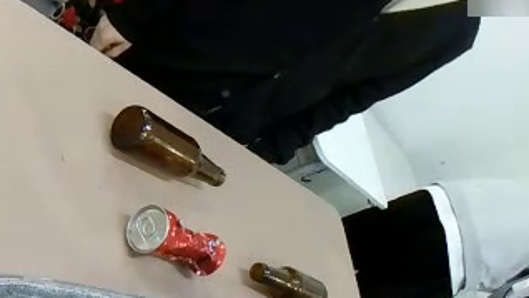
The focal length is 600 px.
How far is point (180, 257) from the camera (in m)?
0.655
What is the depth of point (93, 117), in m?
0.637
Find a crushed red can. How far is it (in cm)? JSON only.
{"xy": [157, 233], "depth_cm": 60.8}
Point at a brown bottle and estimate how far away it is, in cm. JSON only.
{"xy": [142, 134], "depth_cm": 64.2}
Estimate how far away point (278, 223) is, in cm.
101.2
